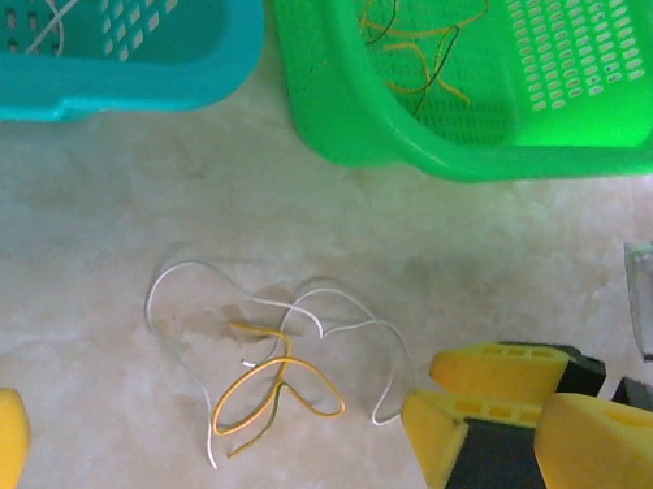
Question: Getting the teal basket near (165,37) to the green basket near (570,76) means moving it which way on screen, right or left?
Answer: Right.

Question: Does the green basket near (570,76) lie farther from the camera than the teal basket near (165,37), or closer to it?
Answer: Farther.

